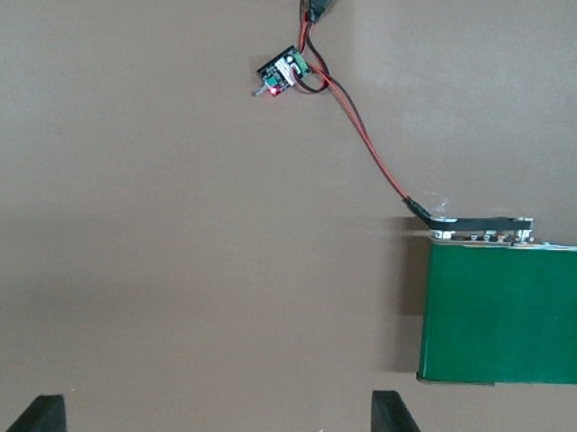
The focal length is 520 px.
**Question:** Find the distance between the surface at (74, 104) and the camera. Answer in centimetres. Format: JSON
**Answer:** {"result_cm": 56.2}

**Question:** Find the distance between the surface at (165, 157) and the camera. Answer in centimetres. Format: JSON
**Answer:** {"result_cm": 57.8}

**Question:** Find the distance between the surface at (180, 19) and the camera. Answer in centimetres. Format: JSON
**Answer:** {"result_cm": 55.8}

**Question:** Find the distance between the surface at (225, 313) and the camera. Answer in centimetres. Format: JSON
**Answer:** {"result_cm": 61.0}

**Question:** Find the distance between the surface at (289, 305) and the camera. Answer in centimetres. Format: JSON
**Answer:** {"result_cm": 61.5}

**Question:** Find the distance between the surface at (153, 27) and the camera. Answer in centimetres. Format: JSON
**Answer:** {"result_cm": 55.7}

